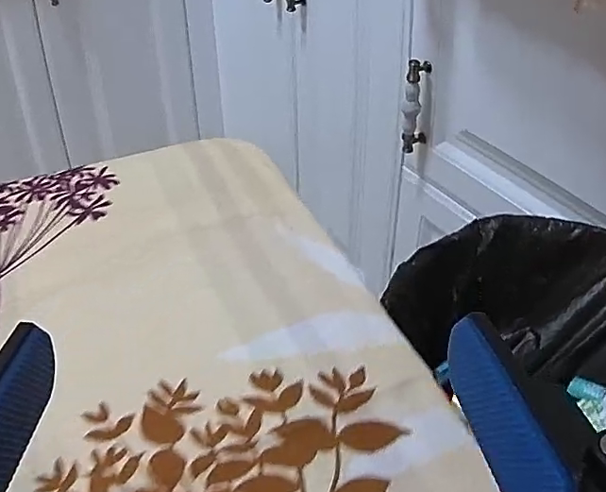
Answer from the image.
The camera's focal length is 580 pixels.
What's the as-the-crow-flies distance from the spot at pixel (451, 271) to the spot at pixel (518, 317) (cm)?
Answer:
8.3 cm
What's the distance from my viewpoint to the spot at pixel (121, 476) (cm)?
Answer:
19.7 cm
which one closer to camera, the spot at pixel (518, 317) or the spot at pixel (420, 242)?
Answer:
the spot at pixel (518, 317)
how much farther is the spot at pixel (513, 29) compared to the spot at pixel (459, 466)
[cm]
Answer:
31.0 cm
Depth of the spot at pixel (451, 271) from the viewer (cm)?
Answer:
42.4 cm
